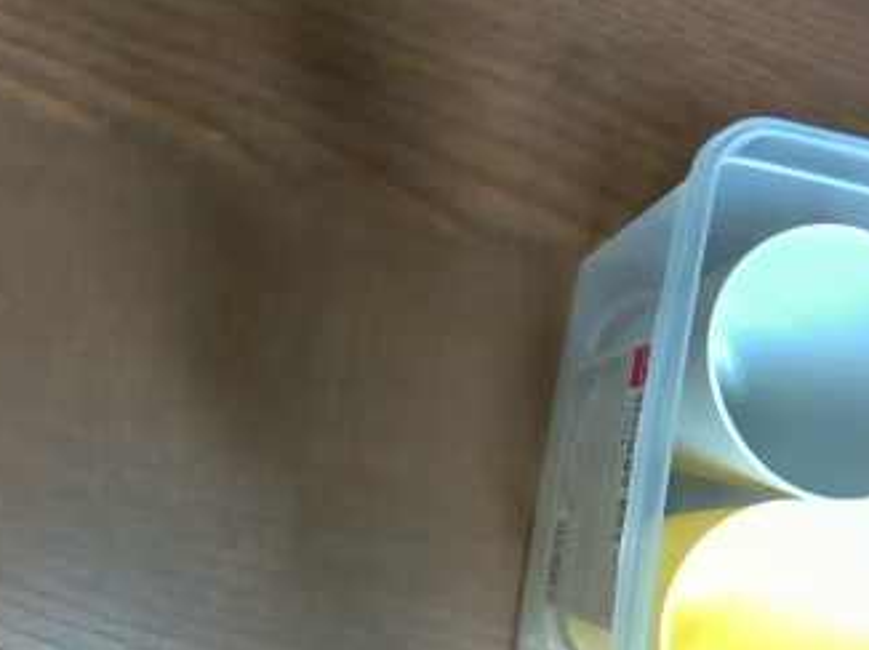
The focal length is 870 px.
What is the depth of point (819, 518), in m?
0.23
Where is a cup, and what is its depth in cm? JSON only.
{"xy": [825, 355], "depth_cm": 25.8}
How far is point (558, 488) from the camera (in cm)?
28.5
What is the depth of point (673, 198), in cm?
23.0
